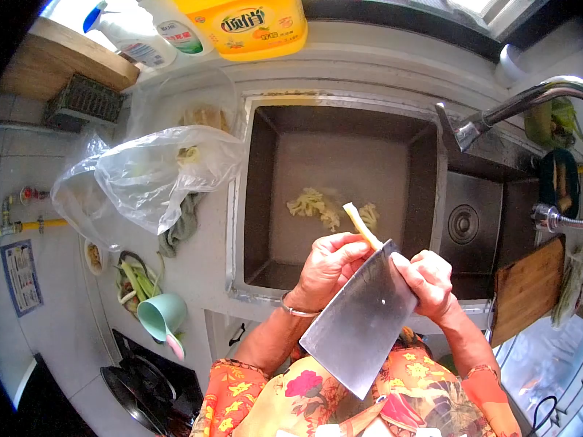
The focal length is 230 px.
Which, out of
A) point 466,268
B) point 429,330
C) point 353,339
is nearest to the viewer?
point 353,339

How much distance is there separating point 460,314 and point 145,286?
688 millimetres

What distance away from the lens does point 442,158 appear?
0.346 metres

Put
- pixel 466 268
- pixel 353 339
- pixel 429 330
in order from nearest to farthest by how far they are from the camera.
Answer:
pixel 353 339
pixel 429 330
pixel 466 268

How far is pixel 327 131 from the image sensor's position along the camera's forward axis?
53.4 cm

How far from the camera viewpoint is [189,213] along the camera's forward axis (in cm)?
43.5

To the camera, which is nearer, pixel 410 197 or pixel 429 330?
pixel 429 330

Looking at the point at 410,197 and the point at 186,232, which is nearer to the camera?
the point at 186,232

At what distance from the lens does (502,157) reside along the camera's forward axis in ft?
1.050

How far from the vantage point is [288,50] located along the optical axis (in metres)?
0.297

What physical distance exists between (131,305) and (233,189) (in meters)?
0.437

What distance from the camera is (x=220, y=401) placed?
0.187m

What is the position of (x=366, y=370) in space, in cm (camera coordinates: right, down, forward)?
(5.6, 11.7, 13.8)

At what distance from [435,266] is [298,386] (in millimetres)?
221

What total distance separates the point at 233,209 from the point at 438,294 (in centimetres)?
38.0

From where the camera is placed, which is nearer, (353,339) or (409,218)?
(353,339)

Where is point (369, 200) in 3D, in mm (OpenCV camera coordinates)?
(196, -47, 543)

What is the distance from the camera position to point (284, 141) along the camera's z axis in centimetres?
56.2

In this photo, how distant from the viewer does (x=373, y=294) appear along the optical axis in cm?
19.7

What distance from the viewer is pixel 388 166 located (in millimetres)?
517

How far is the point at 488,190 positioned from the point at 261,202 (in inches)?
25.99

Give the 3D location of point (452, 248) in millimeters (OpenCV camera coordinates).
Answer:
(444, 79, 507)

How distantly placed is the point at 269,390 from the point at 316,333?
0.137m
